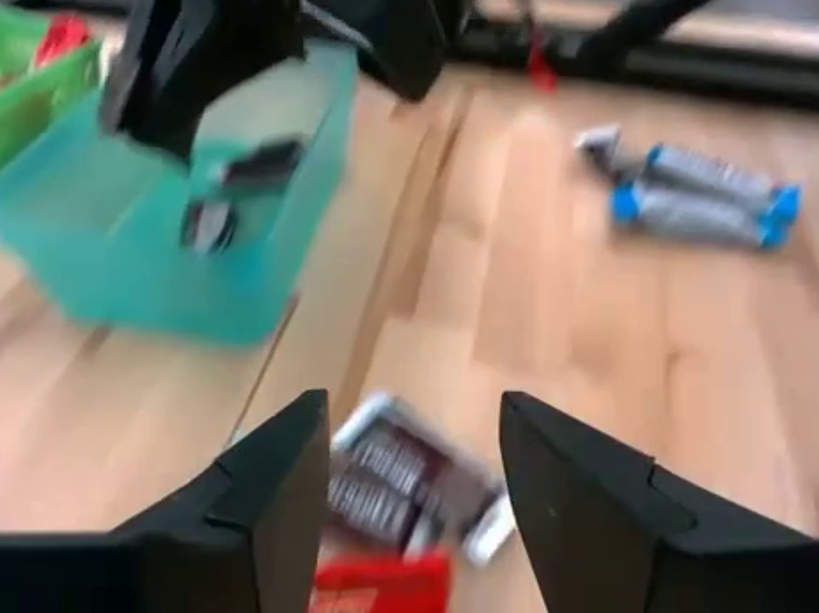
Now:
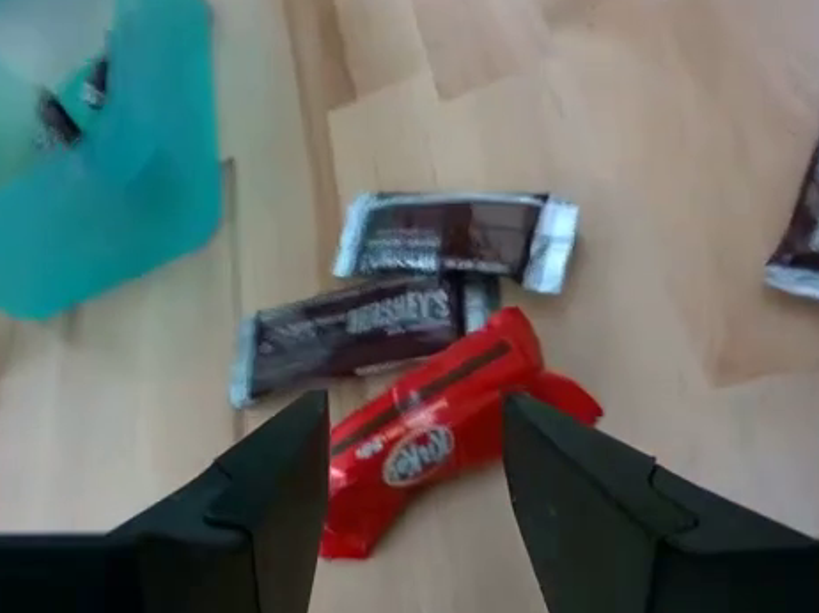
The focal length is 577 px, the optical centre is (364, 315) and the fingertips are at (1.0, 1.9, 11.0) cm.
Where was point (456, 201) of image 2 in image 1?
[441, 451]
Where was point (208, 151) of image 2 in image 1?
[288, 279]
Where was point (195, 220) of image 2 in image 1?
[253, 324]
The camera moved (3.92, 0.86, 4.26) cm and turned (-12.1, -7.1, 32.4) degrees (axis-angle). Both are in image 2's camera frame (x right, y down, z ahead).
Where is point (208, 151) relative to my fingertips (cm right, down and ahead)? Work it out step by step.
Match in image 1: (288, 279)
Lens distortion: small
Without the rotation = (288, 279) rotated by (12.1, 7.1, -32.4) degrees = (314, 189)
Disparity in x = 314 - 208 = 106 px
Pixels from centre = 314 - 364 = -50 px
Depth = (focal length * move right - pixels from centre * move ahead) / disparity = (577 * 3.92 - (-50) * 4.26) / 106 = (2261.84 - (-213)) / 106 = 2474.84 / 106 = 23.3 cm
Right of the camera = (x - centre x) * depth / focal length = (208 - 364) * 23.3 / 577 = -6.3 cm
Down from the camera = (y - centre y) * depth / focal length = (151 - 315) * 23.3 / 577 = -6.6 cm
From the fingertips = (right, down, depth) - fingertips = (-6.3, -6.6, 23.3) - (1.0, 1.9, 11.0) = (-7.3, -8.5, 12.3) cm
Between the fingers? no
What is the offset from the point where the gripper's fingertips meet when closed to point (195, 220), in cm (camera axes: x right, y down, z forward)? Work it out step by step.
Match in image 1: (253, 324)
Lens distortion: small
Without the rotation = (253, 324) rotated by (12.1, 7.1, -32.4) degrees = (310, 246)
Disparity in x = 310 - 195 = 115 px
Pixels from centre = 310 - 364 = -54 px
Depth = (focal length * move right - pixels from centre * move ahead) / disparity = (577 * 3.92 - (-54) * 4.26) / 115 = (2261.84 - (-230.04)) / 115 = 2491.88 / 115 = 21.7 cm
Right of the camera = (x - centre x) * depth / focal length = (195 - 364) * 21.7 / 577 = -6.4 cm
Down from the camera = (y - centre y) * depth / focal length = (220 - 315) * 21.7 / 577 = -3.6 cm
From the fingertips = (right, down, depth) - fingertips = (-6.4, -3.6, 21.7) - (1.0, 1.9, 11.0) = (-7.4, -5.5, 10.7) cm
Between the fingers? no
